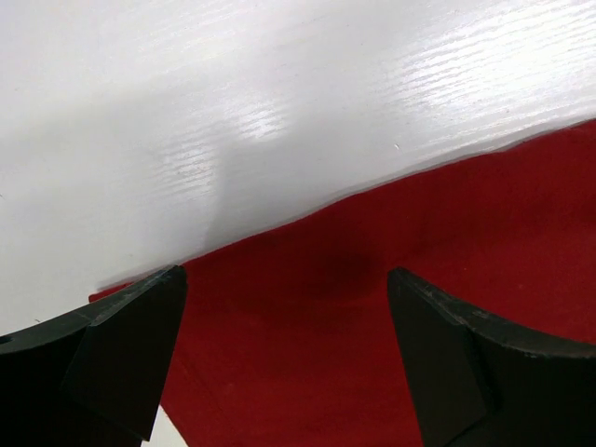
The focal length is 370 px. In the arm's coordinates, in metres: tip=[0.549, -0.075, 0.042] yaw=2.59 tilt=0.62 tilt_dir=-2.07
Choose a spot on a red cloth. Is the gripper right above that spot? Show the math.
Red cloth: pixel (286, 360)
Where the gripper would land: (289, 255)
Gap right in the image ≈ -0.003 m
Gap up in the image ≈ -0.057 m
Image right, in the arm's axes = (cos(yaw), sin(yaw)) = (cos(2.59), sin(2.59)) = (-0.852, 0.524)
Image up, in the arm's axes = (-sin(yaw), cos(yaw)) = (-0.524, -0.852)
Move = gap right × image right + gap up × image up = -0.003 × (-0.852, 0.524) + (-0.057) × (-0.524, -0.852) = (0.032, 0.047) m
New position = tip + move = (0.549, -0.075) + (0.032, 0.047) = (0.581, -0.028) m
Length of the move = √(0.032² + 0.047²) = 0.057 m
Lined up (within 0.02 m)? 0.057 ≥ 0.02, so no
